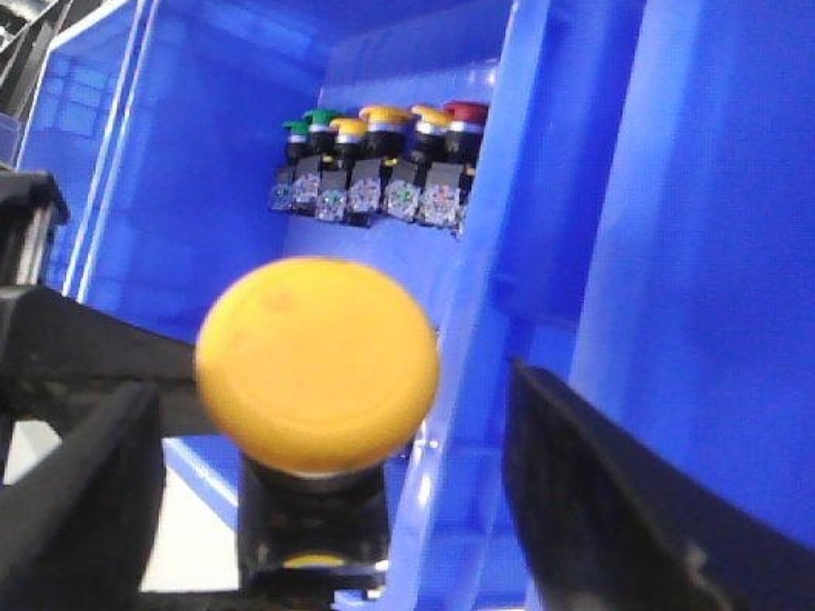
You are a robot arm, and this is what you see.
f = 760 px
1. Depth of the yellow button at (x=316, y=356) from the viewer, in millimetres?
100 millimetres
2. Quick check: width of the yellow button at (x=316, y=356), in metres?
0.032 metres
